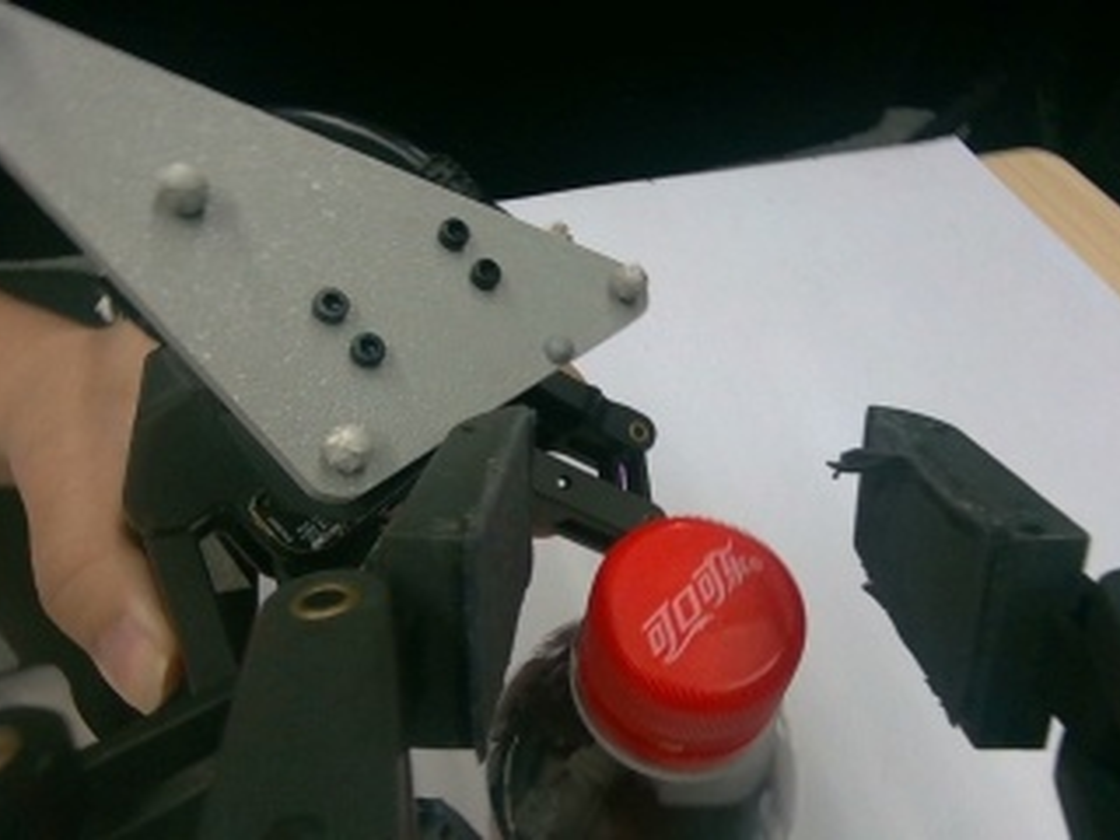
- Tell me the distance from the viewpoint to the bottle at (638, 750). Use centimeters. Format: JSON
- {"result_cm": 10.8}
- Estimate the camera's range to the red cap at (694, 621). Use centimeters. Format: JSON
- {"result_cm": 10.6}
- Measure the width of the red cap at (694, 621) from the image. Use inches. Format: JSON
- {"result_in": 1.1}
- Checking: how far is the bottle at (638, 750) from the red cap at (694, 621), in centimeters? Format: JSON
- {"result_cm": 2.1}
